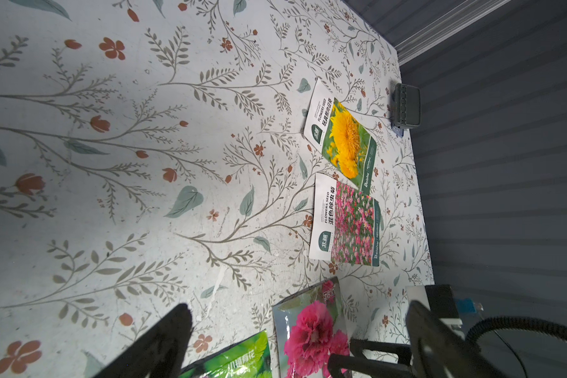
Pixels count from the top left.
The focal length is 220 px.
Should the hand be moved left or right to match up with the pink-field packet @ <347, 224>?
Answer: right
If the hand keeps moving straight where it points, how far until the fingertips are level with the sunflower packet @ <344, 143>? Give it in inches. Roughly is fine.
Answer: approx. 12 in
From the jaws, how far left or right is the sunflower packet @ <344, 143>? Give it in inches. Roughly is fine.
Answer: right 3 in
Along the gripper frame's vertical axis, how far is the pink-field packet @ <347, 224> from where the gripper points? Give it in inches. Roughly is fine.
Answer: down 4 in
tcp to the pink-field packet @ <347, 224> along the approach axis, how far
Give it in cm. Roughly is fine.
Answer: approx. 21 cm
